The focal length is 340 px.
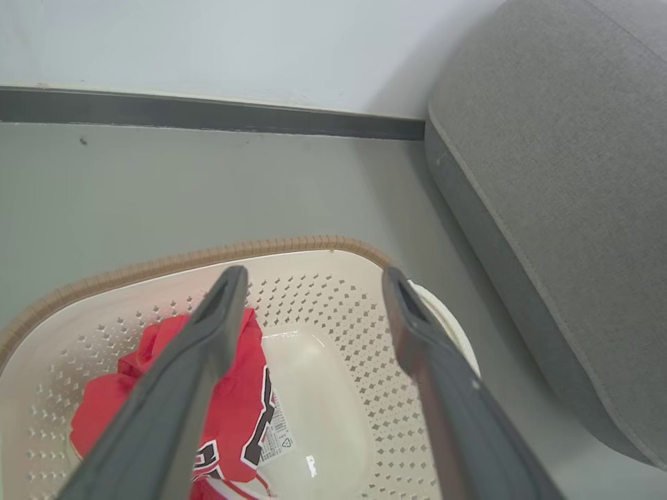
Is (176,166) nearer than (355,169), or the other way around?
(176,166)

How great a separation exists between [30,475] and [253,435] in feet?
0.448

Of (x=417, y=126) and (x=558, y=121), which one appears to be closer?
(x=558, y=121)

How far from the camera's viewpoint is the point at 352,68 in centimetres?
50.6

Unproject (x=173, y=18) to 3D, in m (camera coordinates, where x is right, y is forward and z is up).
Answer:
(-0.182, 0.374, 0.266)

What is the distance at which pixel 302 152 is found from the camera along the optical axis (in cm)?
55.6

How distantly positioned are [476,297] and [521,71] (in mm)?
307

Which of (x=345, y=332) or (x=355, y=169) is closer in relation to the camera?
(x=345, y=332)

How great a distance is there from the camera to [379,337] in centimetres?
32.8

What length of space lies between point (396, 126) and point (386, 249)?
0.858ft

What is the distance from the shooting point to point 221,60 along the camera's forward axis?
0.432 meters

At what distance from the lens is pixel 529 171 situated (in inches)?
15.97

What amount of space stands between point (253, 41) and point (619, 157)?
42.5 cm

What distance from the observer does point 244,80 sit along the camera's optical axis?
0.466 meters

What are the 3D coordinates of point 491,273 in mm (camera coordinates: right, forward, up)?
(226, 490, -34)

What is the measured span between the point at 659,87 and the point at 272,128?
1.521 ft

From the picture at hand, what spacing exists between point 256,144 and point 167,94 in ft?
0.459

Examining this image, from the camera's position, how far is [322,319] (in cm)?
37.1

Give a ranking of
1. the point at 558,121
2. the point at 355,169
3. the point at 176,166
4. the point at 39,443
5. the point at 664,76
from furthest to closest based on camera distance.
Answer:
the point at 355,169 → the point at 176,166 → the point at 558,121 → the point at 664,76 → the point at 39,443

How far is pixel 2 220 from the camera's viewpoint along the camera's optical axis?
331 millimetres

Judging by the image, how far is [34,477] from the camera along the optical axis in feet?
0.559

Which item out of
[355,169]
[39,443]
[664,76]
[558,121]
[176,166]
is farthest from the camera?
[355,169]

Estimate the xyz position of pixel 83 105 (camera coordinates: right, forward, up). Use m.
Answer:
(-0.323, 0.411, 0.188)
